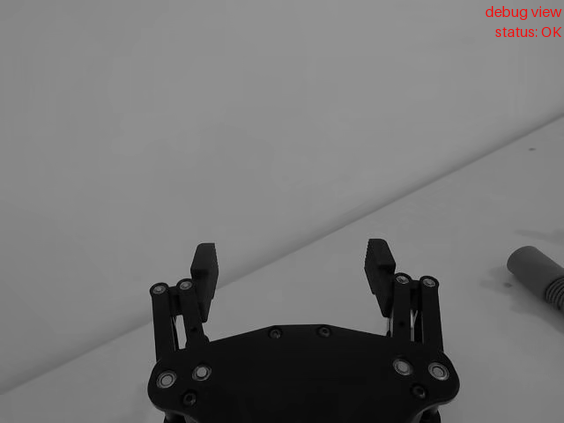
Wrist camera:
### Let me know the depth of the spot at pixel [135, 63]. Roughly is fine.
276 millimetres.

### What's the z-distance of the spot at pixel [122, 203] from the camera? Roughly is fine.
318 millimetres.

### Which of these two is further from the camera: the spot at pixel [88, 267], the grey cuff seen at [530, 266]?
The spot at pixel [88, 267].

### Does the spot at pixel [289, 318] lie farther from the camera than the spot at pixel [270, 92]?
No.

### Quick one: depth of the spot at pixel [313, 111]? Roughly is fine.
379 millimetres.

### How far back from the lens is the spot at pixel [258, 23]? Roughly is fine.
315 millimetres.

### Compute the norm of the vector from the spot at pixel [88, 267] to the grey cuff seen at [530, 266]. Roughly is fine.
384 millimetres.

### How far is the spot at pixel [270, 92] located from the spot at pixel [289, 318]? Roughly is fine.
218 millimetres.

